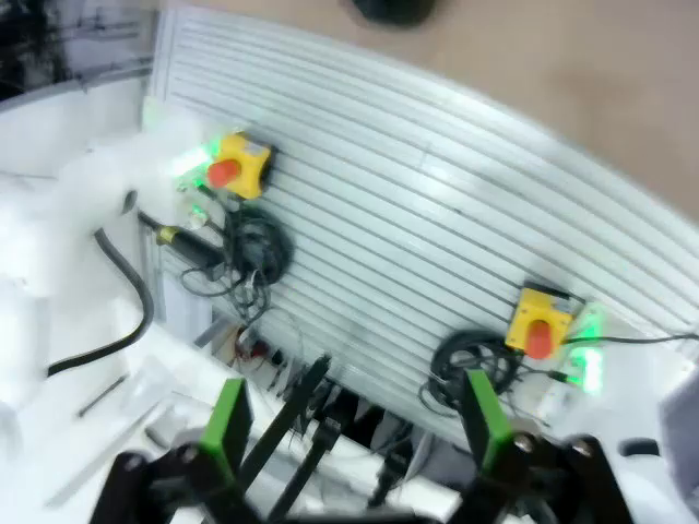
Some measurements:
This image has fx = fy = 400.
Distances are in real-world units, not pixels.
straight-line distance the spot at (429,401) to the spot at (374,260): 29.2 cm
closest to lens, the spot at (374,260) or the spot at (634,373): the spot at (634,373)
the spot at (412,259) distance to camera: 58.6 cm
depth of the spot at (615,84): 25.6 cm
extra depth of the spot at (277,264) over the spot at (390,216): 10.1 cm
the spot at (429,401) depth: 69.8 cm
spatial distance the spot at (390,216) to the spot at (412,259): 7.2 cm
